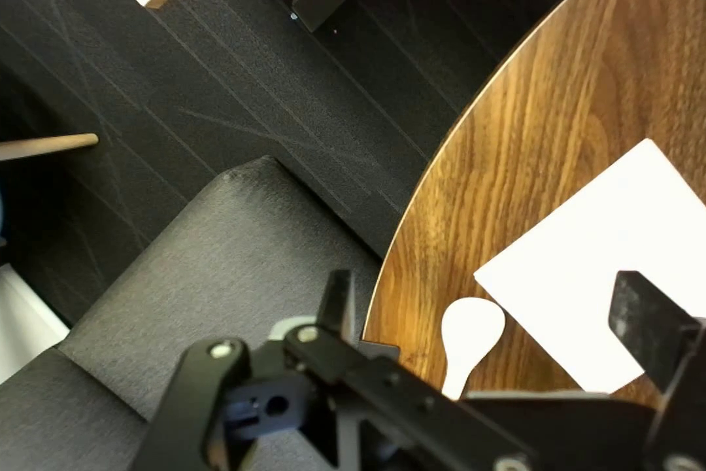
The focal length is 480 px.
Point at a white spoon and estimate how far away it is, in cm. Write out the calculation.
Location: (473, 316)
Endpoints: (441, 330), (482, 358)
Size in the image = √((482 - 441)² + (358 - 330)²) = 50 px
Real size ≈ 3.2 cm
Distance = focal length · real size / size in the image = 480 · 3.2 / 50 = 30.7 cm
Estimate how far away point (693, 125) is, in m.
0.255
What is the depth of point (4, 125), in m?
1.472
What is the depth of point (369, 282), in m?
1.216
